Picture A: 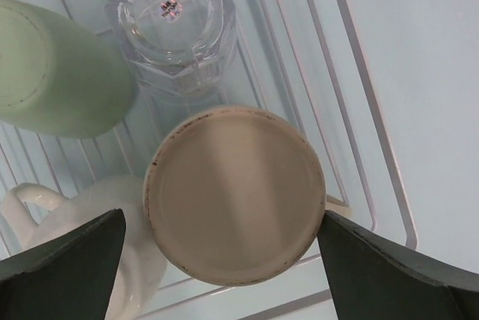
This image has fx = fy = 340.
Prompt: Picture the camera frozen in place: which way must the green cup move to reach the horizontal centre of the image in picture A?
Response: right

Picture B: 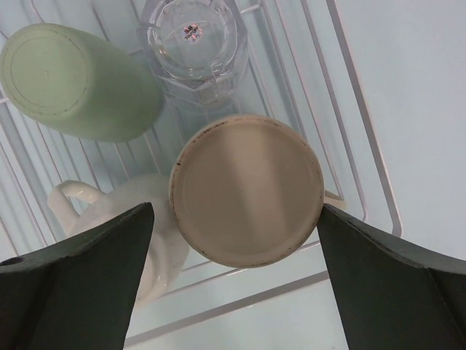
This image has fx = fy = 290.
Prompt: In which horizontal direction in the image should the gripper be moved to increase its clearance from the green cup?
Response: right

